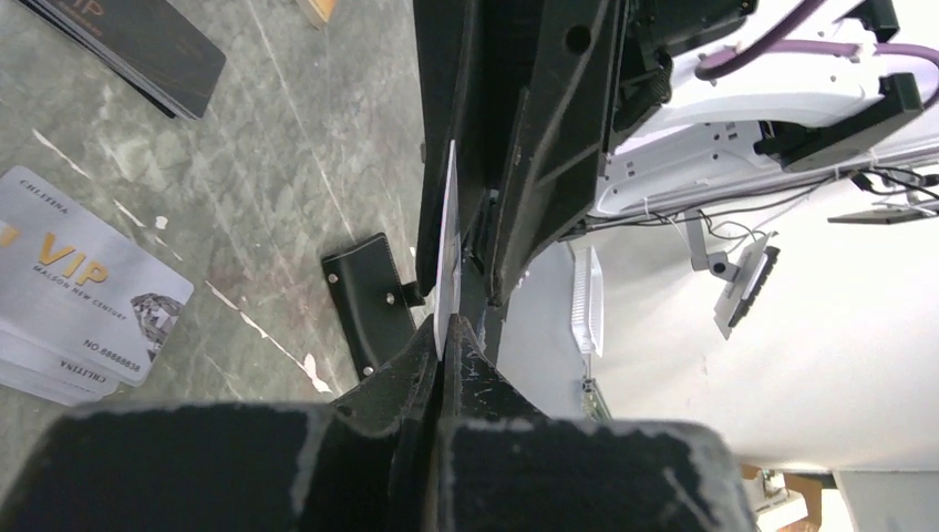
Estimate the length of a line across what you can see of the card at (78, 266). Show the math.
True size ≈ 5.7 cm
Edge pixels: (35, 345), (103, 223)
Size in the image = sqrt((103 - 35)^2 + (345 - 223)^2) = 140 px
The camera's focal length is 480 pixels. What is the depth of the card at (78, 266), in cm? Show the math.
Depth = focal length * true size / size in the image = 480 * 5.7 / 140 = 19.5 cm
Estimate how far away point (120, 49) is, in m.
0.234
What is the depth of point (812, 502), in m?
2.188
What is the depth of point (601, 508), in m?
0.030
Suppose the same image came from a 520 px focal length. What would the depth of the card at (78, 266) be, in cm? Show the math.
Depth = focal length * true size / size in the image = 520 * 5.7 / 140 = 21.2 cm
